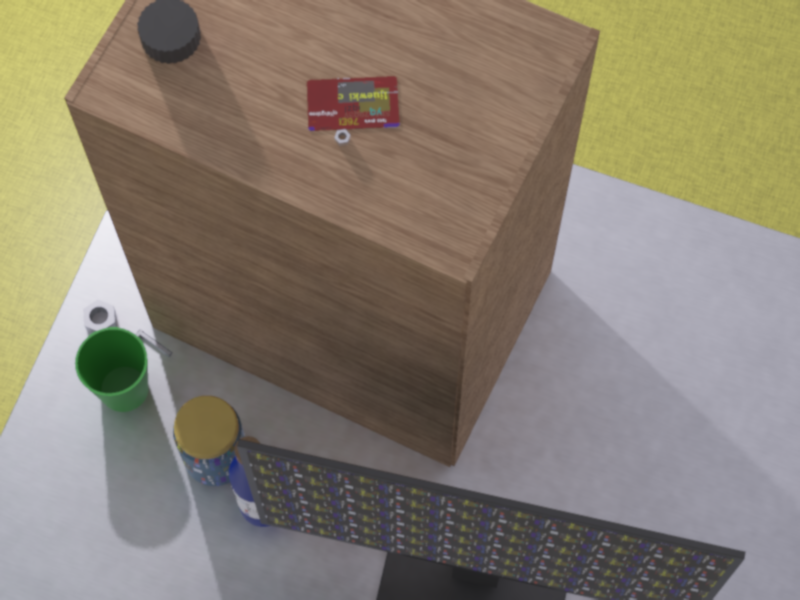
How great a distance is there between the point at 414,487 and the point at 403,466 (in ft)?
1.442

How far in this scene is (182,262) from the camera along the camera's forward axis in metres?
1.938

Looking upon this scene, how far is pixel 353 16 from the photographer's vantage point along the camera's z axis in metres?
1.701

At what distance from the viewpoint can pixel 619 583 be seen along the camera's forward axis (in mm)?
1901

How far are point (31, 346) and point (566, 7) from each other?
1101mm

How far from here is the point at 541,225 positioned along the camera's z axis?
76.11 inches

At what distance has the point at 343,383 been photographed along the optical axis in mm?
2062

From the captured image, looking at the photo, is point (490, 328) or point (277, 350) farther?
point (277, 350)

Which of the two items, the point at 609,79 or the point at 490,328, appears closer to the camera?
the point at 490,328

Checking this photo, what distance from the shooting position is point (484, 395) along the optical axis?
7.028ft

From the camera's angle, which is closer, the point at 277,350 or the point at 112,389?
the point at 277,350

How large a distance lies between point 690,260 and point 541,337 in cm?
22.1

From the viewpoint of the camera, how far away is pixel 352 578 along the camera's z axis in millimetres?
2119

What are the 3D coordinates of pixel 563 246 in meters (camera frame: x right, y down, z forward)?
(0.211, -0.069, 2.275)

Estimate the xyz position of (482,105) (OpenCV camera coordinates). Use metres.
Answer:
(0.078, -0.184, 1.666)

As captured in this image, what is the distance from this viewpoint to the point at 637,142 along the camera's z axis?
3.025 meters

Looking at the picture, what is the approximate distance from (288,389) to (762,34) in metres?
1.324
